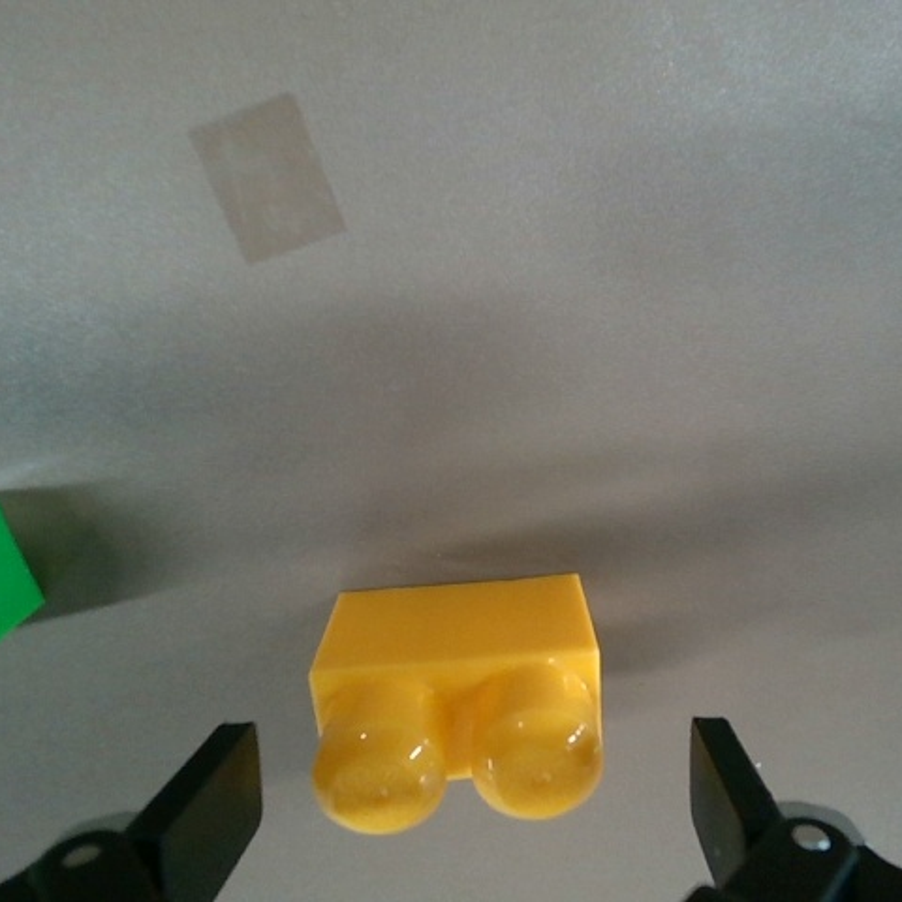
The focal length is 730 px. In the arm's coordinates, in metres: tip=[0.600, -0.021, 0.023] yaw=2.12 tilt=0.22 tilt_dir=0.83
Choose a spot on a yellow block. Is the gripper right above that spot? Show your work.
Yellow block: at (457, 699)
Spot straight below the gripper: (478, 734)
Error right in the picture ≈ -0.004 m
Error up in the picture ≈ 0.012 m
Picture right, in the arm's axes = (cos(yaw), sin(yaw)) = (cos(2.12), sin(2.12)) = (-0.522, 0.853)
Picture up, in the arm's axes = (-sin(yaw), cos(yaw)) = (-0.853, -0.522)
Move = error right * picture right + error up * picture up = -0.004 * (-0.522, 0.853) + 0.012 * (-0.853, -0.522) = (-0.008, -0.010) m
Target = tip + move = (0.600, -0.021) + (-0.008, -0.010) = (0.592, -0.031) m
Distance to move = sqrt((-0.008)^2 + (-0.010)^2) = 0.013 m
Lined up (within 0.02 m)? 0.013 < 0.02, so yes
